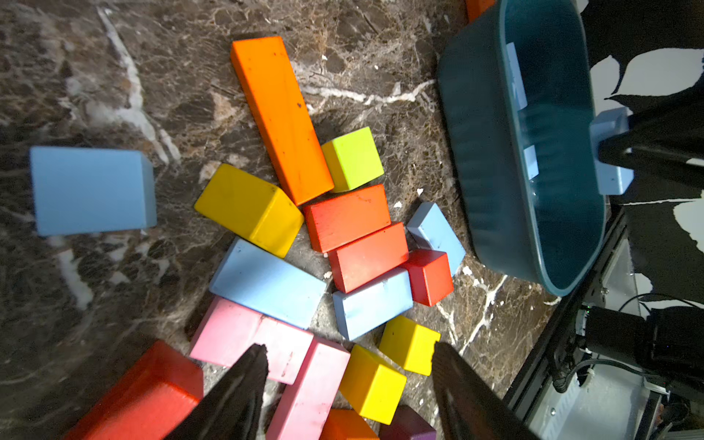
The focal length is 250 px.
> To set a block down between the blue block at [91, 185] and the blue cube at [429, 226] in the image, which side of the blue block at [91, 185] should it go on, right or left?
right
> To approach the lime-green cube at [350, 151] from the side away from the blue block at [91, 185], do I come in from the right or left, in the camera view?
right
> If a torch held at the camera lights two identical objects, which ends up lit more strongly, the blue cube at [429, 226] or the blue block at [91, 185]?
the blue block
